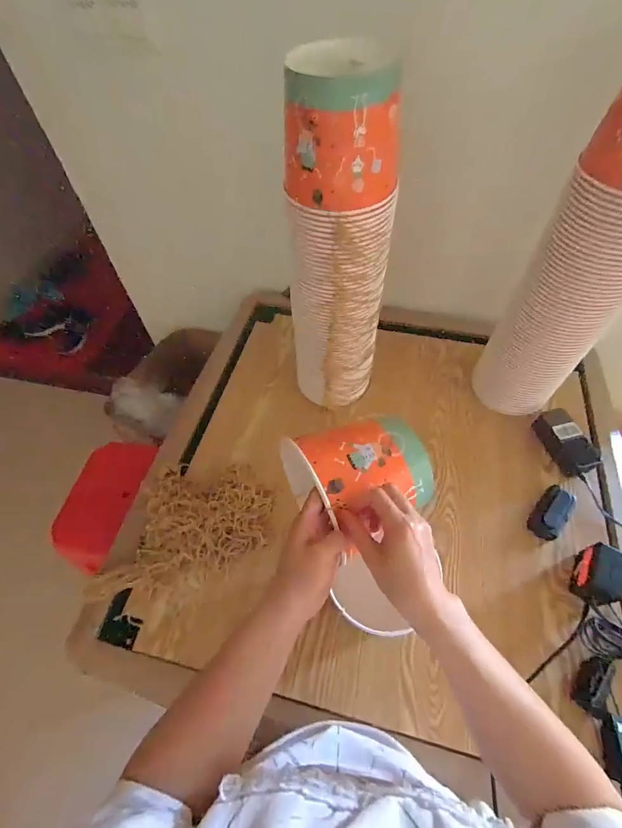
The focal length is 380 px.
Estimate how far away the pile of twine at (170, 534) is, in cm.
68.7
